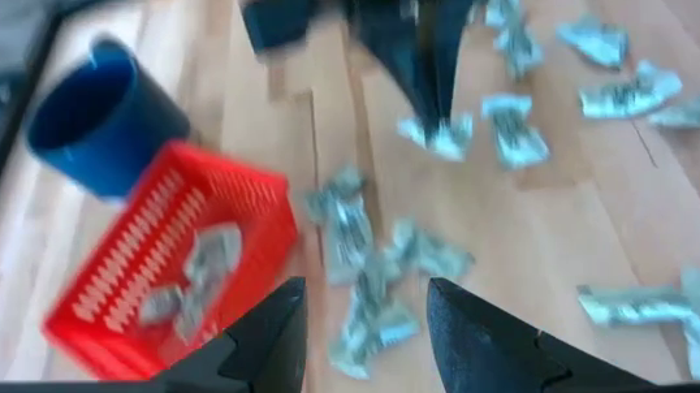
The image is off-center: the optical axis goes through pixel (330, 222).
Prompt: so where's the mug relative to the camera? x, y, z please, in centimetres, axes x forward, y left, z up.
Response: 30.2, 14.9, 6.1

